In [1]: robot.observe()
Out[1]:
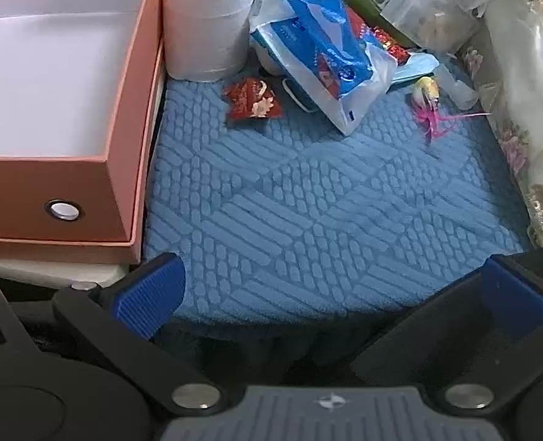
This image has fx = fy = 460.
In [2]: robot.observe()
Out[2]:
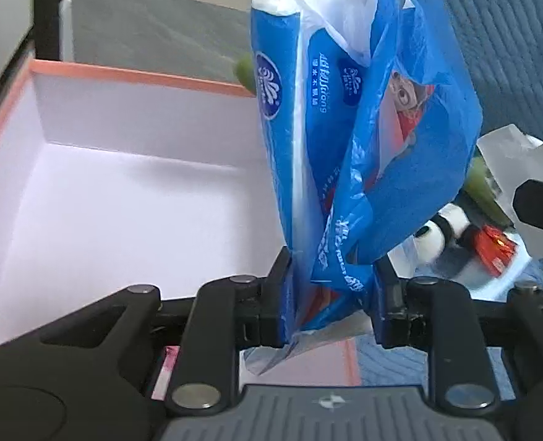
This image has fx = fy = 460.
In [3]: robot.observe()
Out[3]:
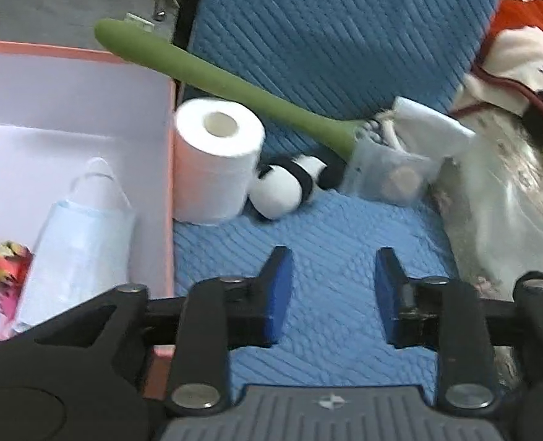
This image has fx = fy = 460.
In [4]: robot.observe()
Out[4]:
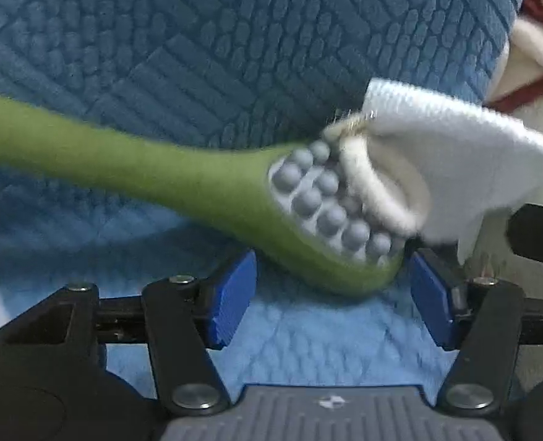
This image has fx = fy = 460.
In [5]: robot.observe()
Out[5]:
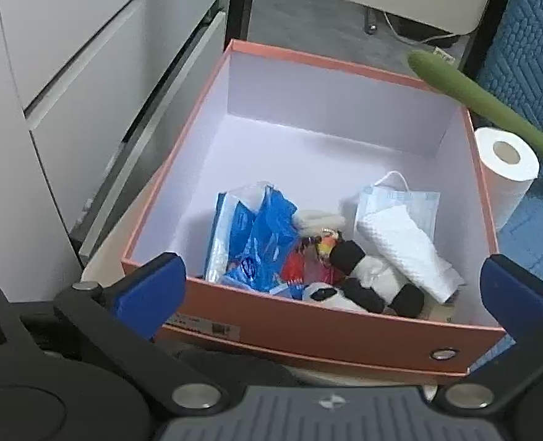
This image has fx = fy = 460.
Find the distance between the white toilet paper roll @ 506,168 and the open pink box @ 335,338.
28.9 centimetres
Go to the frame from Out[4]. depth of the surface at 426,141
23.4 centimetres
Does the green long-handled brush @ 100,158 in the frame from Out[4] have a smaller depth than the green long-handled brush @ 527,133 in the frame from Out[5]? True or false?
true
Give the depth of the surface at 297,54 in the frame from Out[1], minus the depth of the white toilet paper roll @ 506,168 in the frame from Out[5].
-6.7 centimetres
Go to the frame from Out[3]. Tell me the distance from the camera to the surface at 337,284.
49.8 centimetres
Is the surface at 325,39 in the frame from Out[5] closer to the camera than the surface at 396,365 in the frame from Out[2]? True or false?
false
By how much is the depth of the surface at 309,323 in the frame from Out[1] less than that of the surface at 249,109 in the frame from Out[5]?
27.5 centimetres
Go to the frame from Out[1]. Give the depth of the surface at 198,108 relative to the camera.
43.8 centimetres
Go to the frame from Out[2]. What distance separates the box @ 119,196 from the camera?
48.6 centimetres
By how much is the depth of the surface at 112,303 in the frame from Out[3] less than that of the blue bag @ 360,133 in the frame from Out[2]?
2.3 centimetres
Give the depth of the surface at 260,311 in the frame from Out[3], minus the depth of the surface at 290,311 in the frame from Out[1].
-23.9 centimetres
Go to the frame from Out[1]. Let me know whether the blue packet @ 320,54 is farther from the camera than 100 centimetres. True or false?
false
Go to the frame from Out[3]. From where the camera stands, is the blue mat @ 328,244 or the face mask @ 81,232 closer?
the face mask
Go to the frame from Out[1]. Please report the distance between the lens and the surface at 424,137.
45.1 centimetres
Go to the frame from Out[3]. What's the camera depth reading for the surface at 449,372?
6.8 centimetres
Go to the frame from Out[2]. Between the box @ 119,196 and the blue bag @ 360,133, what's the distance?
41.3 centimetres
